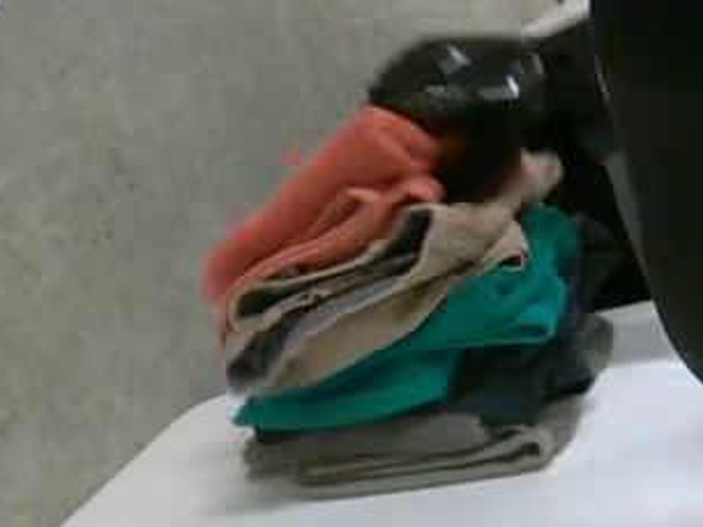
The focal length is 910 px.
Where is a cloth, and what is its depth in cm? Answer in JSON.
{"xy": [499, 309], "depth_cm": 52.8}
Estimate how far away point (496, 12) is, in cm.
213.6
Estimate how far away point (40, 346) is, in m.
0.86
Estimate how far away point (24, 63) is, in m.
0.93
